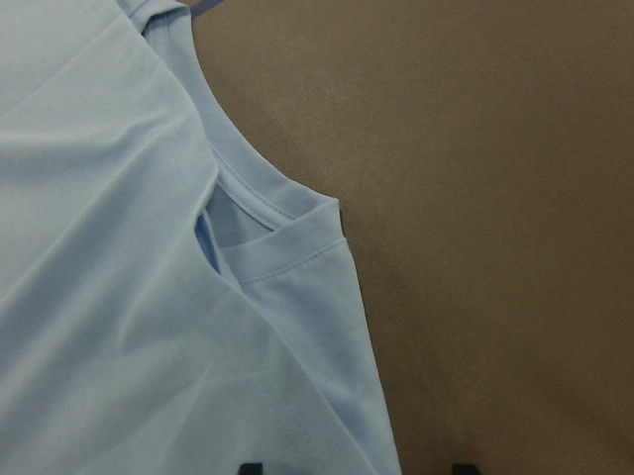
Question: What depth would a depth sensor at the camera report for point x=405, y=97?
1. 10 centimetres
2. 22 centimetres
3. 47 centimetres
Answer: 2

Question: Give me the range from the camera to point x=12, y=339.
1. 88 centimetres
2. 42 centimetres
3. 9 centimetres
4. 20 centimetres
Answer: 4

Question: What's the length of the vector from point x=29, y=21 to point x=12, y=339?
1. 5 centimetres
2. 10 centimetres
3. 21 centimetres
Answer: 3

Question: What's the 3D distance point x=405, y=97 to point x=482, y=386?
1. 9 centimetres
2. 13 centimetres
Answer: 2

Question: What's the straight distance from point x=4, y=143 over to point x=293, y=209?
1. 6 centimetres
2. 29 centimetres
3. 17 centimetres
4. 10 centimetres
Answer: 3

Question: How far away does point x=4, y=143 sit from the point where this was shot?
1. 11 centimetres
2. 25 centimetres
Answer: 2

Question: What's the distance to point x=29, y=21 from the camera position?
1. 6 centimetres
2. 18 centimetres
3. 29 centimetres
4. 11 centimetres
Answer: 3

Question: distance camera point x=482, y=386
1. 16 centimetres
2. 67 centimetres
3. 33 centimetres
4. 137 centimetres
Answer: 1

